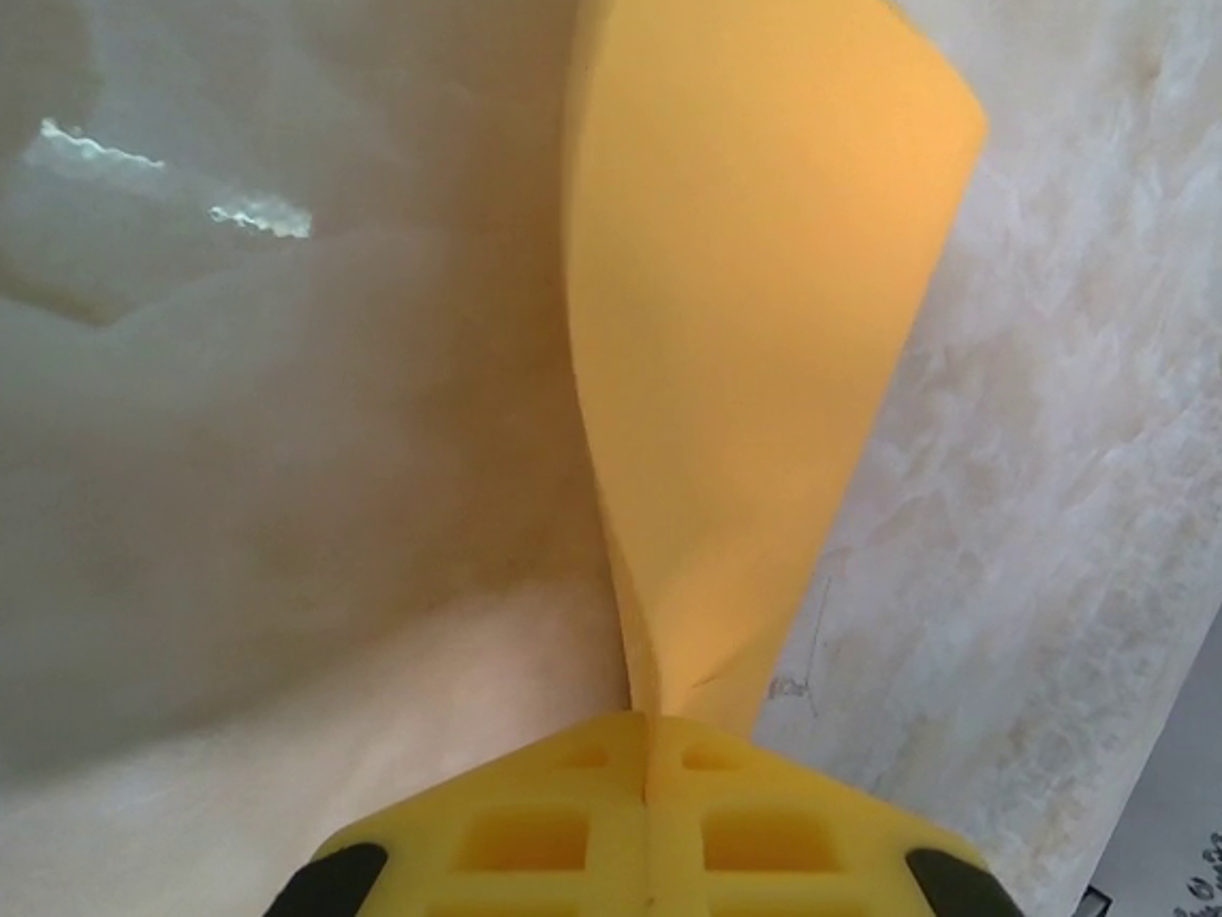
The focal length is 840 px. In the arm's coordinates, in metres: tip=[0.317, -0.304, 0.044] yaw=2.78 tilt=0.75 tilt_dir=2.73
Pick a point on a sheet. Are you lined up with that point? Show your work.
Sheet: at (750, 315)
Spot straight below the gripper: (494, 626)
Error right in the picture ≈ 0.041 m
Error up in the picture ≈ 0.036 m
Picture right, in the arm's axes = (cos(yaw), sin(yaw)) = (cos(2.78), sin(2.78)) = (-0.935, 0.354)
Picture up, in the arm's axes = (-sin(yaw), cos(yaw)) = (-0.354, -0.935)
Move = error right · picture right + error up · picture up = 0.041 · (-0.935, 0.354) + 0.036 · (-0.354, -0.935) = (-0.051, -0.019) m
Target = tip + move = (0.317, -0.304) + (-0.051, -0.019) = (0.266, -0.323) m
Length of the move = √((-0.051)² + (-0.019)²) = 0.054 m
Lined up (within 0.02 m)? 0.054 ≥ 0.02, so no
